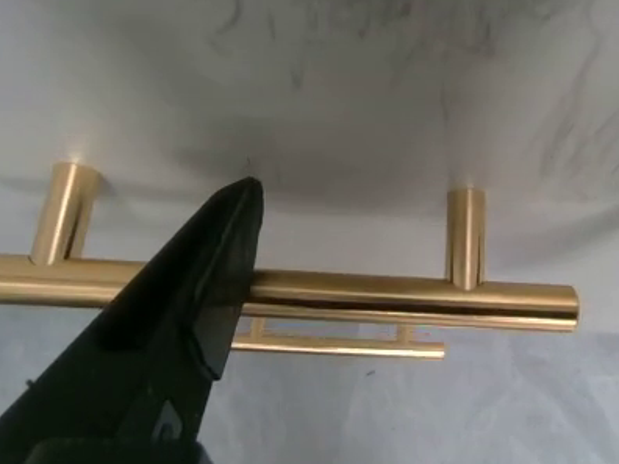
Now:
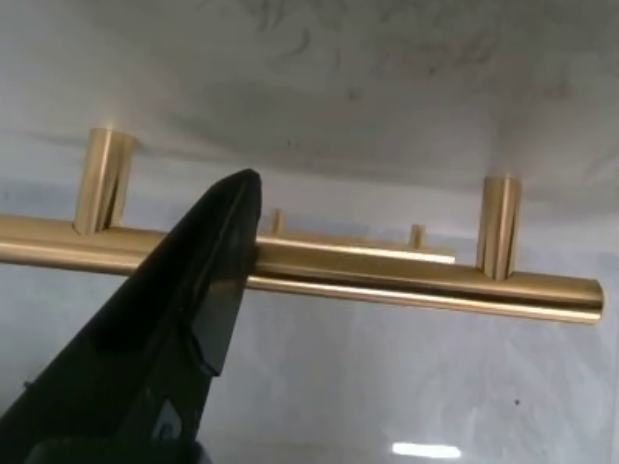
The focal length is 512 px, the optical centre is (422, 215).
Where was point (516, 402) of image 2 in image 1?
out of view
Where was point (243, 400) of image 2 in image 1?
out of view
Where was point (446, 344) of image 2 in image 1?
out of view
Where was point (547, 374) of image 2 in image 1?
out of view
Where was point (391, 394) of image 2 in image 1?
out of view
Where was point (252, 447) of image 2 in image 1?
out of view
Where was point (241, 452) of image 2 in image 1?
out of view
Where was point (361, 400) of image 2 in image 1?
out of view
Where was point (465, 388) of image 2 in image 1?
out of view
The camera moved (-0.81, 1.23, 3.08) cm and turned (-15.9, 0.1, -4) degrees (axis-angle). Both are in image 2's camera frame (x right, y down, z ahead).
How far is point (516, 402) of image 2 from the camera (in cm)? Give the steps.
Match in image 1: out of view, so can't triangulate
Depth: about 51.4 cm
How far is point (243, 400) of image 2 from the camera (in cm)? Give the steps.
Match in image 1: out of view, so can't triangulate
Depth: about 47.7 cm
